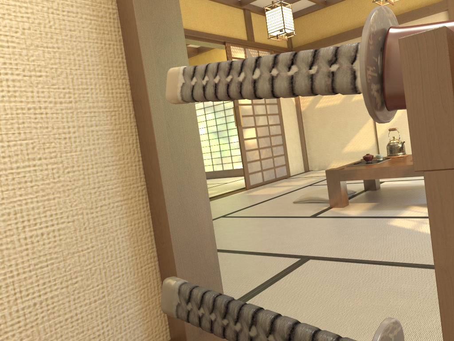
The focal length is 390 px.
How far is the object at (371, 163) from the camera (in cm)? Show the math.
Opposite edges: (346, 166), (391, 158)
Real span: about 44.1 cm
Span in the image = sqrt((391 - 346)^2 + (166 - 158)^2) = 46 px
Depth = focal length * real span / span in the image = 390 * 44.1 / 46 = 373.9 cm
